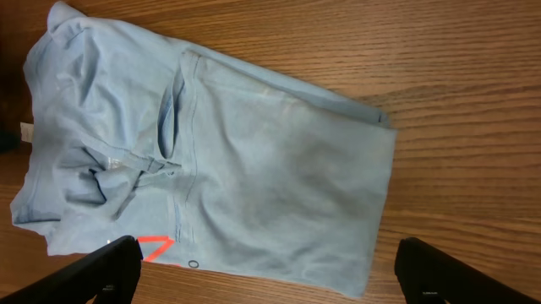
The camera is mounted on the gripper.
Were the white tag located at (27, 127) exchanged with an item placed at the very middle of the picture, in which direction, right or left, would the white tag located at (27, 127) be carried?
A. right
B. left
A
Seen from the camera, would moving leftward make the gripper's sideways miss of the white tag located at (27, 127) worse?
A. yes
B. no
B
